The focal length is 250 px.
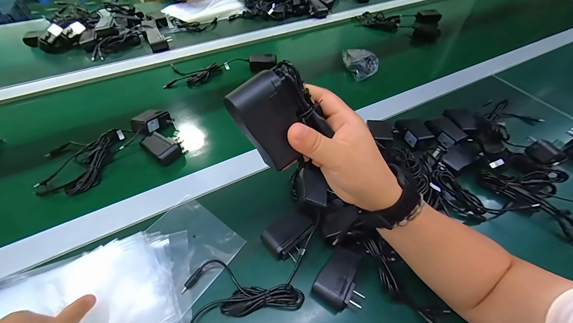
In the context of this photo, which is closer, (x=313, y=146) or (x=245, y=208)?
(x=313, y=146)

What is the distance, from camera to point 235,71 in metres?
0.68

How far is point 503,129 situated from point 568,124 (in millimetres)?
270

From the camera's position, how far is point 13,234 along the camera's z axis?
0.70 m

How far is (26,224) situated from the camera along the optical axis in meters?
0.73

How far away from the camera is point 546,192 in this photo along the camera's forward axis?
41.7 cm

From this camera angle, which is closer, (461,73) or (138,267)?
(138,267)

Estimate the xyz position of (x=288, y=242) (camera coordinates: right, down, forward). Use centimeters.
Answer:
(0.2, 11.1, 34.8)

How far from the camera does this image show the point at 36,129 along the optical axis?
2.074ft

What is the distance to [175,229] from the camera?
382 mm

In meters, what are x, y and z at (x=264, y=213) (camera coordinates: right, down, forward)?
(-0.041, 0.096, 0.466)

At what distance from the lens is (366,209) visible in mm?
245

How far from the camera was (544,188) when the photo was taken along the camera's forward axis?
41.7 centimetres

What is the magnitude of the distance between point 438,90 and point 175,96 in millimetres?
1042

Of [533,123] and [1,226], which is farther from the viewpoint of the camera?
[1,226]

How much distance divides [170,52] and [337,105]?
685 millimetres

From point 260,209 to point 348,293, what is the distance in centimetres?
21.4

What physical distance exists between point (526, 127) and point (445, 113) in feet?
0.69

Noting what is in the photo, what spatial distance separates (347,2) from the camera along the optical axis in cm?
104.6

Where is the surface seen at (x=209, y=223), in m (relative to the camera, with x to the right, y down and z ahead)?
(-0.118, 0.095, 0.388)

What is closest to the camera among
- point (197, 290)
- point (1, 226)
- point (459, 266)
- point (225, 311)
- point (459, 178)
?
point (459, 266)

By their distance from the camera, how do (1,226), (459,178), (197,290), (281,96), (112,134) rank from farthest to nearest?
(1,226), (112,134), (459,178), (197,290), (281,96)

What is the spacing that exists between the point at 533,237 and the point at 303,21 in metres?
0.82
